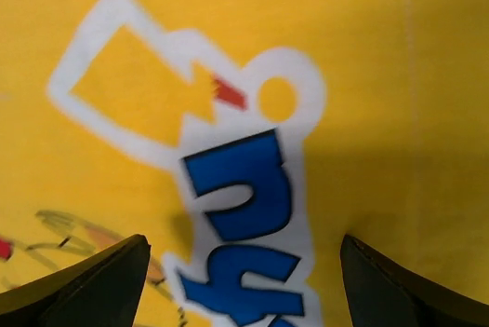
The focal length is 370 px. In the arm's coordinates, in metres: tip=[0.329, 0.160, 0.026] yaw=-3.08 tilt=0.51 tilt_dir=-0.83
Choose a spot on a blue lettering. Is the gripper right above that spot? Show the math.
Blue lettering: at (251, 256)
Where the gripper would land: (253, 232)
Offset right in the image ≈ -0.001 m
Offset up in the image ≈ -0.014 m
Image right, in the arm's axes = (cos(yaw), sin(yaw)) = (cos(-3.08), sin(-3.08)) = (-0.998, -0.062)
Image up, in the arm's axes = (-sin(yaw), cos(yaw)) = (0.062, -0.998)
Move = offset right × image right + offset up × image up = -0.001 × (-0.998, -0.062) + (-0.014) × (0.062, -0.998) = (0.000, 0.014) m
New position = tip + move = (0.329, 0.160) + (0.000, 0.014) = (0.329, 0.174) m
Length of the move = √(0.000² + 0.014²) = 0.014 m
Lined up (within 0.02 m)? 0.014 < 0.02, so yes
